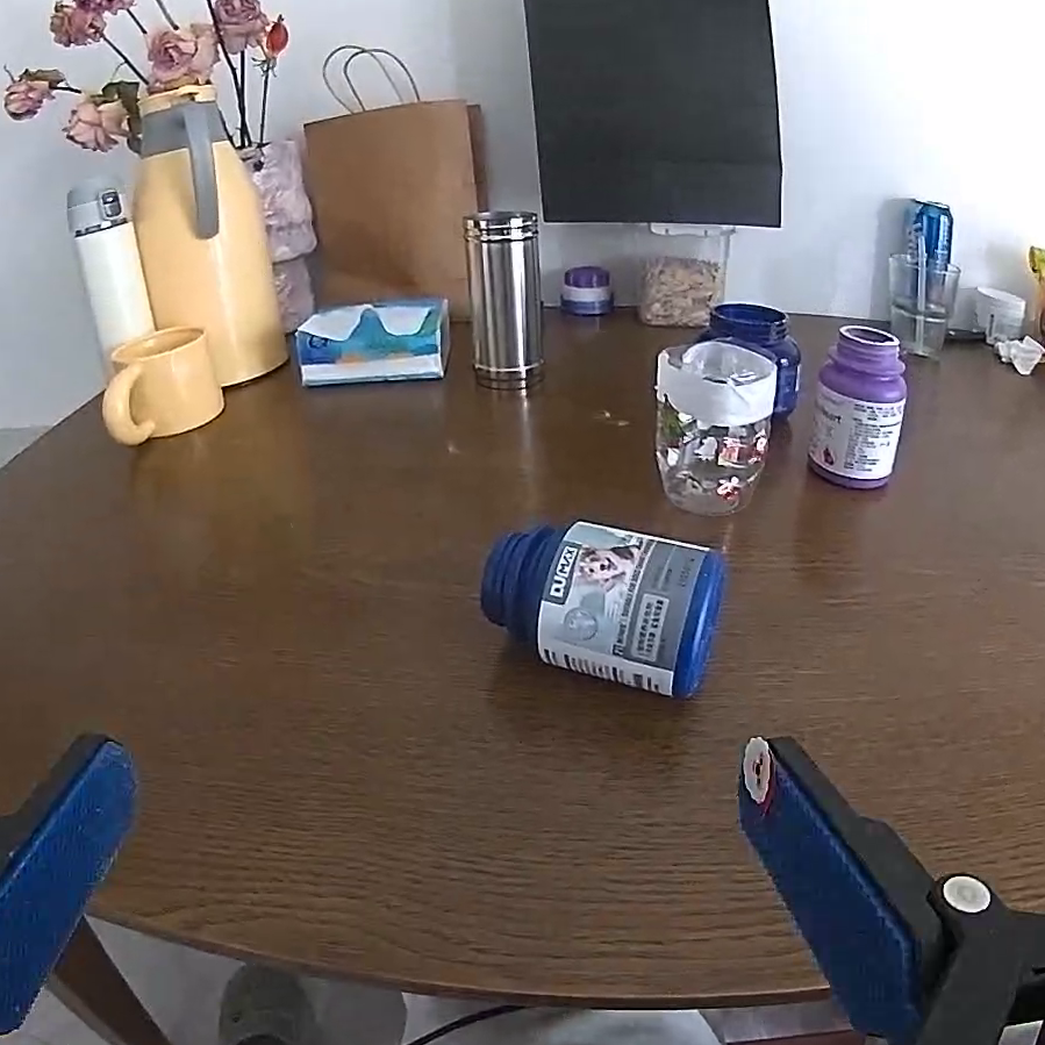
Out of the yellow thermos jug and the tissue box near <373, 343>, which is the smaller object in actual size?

the tissue box

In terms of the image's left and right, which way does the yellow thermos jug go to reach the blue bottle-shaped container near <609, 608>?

right

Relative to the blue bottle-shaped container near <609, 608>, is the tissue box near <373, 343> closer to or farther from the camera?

farther

